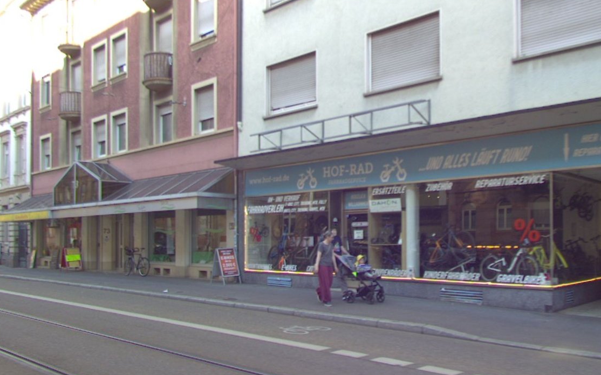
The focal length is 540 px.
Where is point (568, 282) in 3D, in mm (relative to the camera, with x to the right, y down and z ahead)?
(5672, 1929, 10810)

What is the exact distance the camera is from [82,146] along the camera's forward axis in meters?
26.1

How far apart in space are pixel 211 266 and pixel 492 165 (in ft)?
35.4

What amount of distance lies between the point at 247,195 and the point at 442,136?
286 inches

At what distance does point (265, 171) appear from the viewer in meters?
16.5

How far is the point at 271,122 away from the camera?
16431 millimetres

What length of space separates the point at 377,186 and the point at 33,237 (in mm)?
23361

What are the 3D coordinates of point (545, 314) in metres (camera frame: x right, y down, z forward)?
(4.70, 2.36, 9.81)

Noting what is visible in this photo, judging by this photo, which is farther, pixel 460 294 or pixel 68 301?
pixel 68 301

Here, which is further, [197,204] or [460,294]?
[197,204]

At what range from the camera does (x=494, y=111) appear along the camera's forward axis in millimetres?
11152

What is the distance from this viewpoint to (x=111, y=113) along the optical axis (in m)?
24.1

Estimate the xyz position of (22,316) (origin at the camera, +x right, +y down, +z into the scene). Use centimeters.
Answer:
(-562, 257, 1138)

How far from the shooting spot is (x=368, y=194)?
13604 millimetres

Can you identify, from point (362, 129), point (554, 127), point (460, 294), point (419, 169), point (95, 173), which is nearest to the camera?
point (554, 127)

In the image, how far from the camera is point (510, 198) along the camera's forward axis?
17592 millimetres

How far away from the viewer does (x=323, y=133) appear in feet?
48.4

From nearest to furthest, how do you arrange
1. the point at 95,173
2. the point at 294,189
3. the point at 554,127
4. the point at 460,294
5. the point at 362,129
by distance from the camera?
1. the point at 554,127
2. the point at 460,294
3. the point at 362,129
4. the point at 294,189
5. the point at 95,173

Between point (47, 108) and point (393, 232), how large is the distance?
2238 centimetres

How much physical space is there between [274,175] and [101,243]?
11890 millimetres

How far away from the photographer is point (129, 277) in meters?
22.0

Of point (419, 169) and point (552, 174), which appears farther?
point (419, 169)

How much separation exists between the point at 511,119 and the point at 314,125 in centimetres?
607
